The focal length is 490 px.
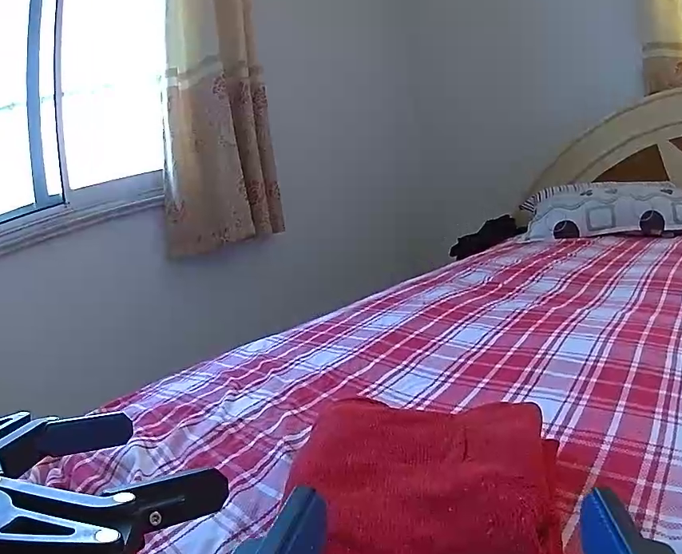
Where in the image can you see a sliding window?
(34, 81)

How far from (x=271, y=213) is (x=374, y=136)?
0.67 meters

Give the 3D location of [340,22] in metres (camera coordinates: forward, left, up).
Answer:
(2.010, 0.059, 1.151)

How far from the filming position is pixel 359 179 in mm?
2130

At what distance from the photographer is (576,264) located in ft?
3.38

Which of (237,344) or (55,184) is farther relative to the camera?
(237,344)

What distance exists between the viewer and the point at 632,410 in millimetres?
403

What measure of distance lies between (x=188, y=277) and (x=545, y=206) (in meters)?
1.21

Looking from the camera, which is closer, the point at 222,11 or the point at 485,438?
the point at 485,438

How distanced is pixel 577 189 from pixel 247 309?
1.22 metres

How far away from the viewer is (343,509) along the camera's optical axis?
0.29 meters

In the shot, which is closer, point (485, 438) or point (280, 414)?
point (485, 438)

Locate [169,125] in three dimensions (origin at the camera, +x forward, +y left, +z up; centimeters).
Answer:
(153.4, 59.0, 51.9)

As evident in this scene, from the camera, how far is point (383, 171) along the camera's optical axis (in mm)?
2224

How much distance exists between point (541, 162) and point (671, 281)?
4.038 ft

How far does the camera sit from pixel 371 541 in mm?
257

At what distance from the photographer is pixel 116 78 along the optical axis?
1.51m

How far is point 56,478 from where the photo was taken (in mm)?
496
